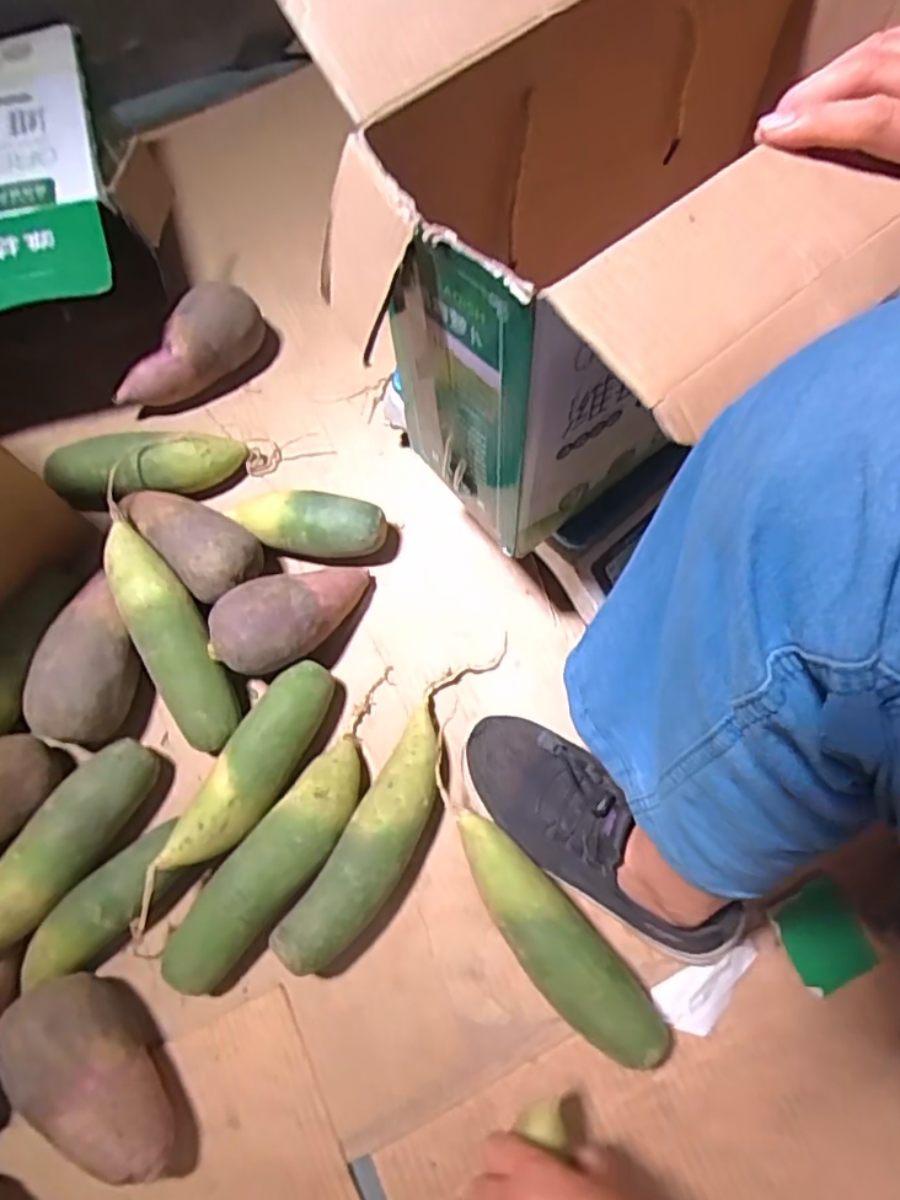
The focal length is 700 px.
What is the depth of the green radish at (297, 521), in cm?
64.8
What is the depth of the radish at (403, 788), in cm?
56.5
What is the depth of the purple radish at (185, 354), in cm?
70.8
